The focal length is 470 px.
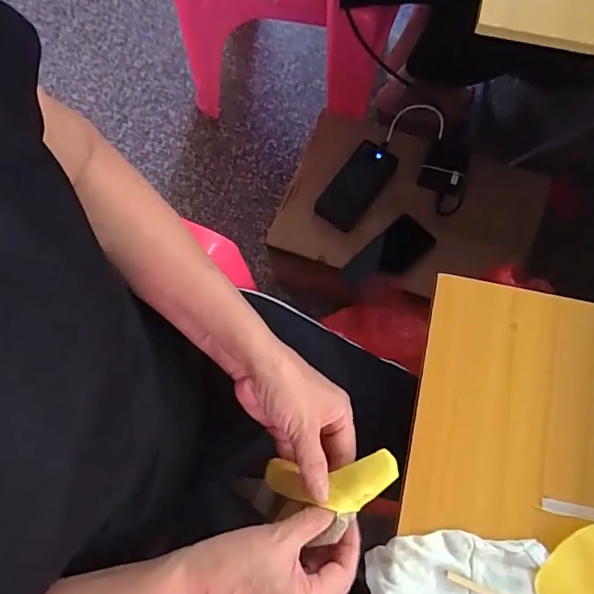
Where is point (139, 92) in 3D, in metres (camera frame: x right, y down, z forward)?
(-0.361, -0.468, 1.119)

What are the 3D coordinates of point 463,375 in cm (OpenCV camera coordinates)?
(14.7, 6.9, 41.1)

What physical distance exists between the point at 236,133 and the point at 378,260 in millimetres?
487

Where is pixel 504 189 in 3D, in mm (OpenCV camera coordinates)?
(336, -172, 773)

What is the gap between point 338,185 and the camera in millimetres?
827

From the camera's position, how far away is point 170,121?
3.580ft

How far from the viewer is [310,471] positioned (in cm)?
34.9

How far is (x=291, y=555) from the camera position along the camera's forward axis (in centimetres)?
32.3

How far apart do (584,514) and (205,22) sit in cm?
95.1

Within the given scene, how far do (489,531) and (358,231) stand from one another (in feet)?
1.727

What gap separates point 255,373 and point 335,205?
0.524m

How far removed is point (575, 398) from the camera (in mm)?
406

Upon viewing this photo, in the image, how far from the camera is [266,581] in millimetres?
310

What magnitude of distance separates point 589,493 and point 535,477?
0.148ft

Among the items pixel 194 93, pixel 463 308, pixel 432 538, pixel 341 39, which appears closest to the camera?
pixel 432 538

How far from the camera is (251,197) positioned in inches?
40.01

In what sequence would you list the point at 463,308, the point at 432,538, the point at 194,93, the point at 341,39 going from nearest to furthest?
the point at 432,538
the point at 463,308
the point at 341,39
the point at 194,93

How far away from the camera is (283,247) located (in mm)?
804

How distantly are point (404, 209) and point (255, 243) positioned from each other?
0.322 m

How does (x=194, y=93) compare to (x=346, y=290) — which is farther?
(x=194, y=93)

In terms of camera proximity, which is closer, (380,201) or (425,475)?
(425,475)

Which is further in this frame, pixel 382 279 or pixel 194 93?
pixel 194 93

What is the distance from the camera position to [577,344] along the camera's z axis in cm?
40.9
